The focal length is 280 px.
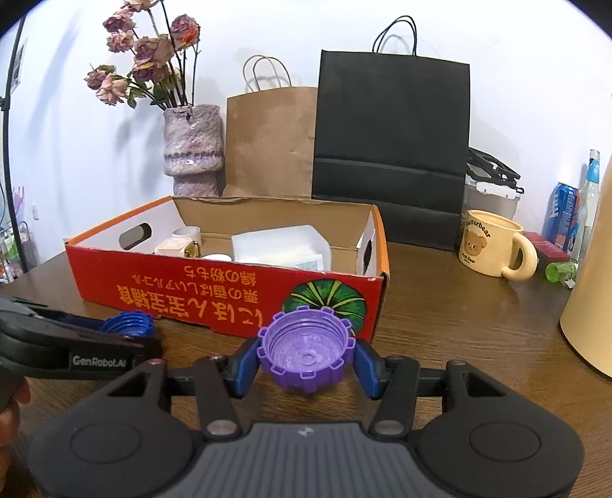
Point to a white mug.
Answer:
(189,232)

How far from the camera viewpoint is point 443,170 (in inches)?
15.48

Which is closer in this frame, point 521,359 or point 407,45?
point 521,359

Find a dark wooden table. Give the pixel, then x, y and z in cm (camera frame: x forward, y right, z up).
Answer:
(459, 314), at (27.1, 16.2, -4.0)

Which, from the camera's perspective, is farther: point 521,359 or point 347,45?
point 347,45

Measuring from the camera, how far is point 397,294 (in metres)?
0.308

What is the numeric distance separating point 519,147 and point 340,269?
473 mm

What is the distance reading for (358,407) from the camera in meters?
0.171

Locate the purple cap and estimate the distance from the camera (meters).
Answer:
(306, 351), 0.147 meters

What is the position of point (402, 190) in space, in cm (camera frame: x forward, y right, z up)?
(42.9, 15.4, 13.9)

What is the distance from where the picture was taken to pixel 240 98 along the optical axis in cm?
49.8

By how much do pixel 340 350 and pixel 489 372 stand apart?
5.89 inches

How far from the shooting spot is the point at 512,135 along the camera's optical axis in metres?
0.410

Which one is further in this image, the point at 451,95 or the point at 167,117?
the point at 167,117

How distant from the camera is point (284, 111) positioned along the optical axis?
471 mm

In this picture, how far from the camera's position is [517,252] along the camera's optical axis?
337 millimetres

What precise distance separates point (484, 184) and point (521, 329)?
254 mm

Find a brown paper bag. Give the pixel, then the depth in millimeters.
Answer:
(272, 142), 497 millimeters

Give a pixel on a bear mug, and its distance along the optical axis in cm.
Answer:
(493, 245), 33.9 cm

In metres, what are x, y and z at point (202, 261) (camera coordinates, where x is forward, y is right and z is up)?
(0.198, -0.077, 0.011)

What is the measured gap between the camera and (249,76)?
505 millimetres

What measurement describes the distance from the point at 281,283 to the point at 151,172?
0.714 meters

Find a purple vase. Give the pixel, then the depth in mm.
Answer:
[192, 148], 495 mm
